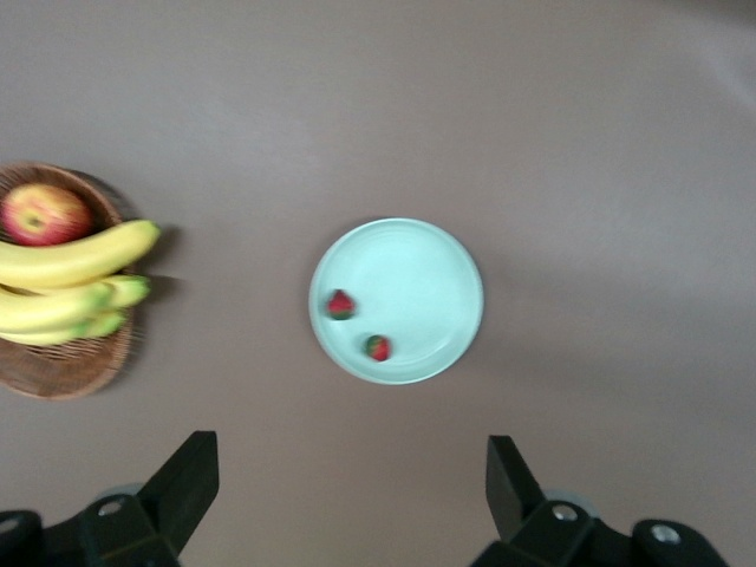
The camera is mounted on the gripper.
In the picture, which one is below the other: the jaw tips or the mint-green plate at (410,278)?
The jaw tips appear below the mint-green plate at (410,278) in the picture.
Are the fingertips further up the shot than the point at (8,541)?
Yes.
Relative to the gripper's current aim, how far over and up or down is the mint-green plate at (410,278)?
4.4 centimeters to the right and 4.0 centimeters up to line up with the mint-green plate at (410,278).
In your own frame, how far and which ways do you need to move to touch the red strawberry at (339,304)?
Head 4.0 centimeters to the left, 1.1 centimeters up and 37.5 centimeters forward.
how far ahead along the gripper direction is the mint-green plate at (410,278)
Around 39.4 centimeters forward.
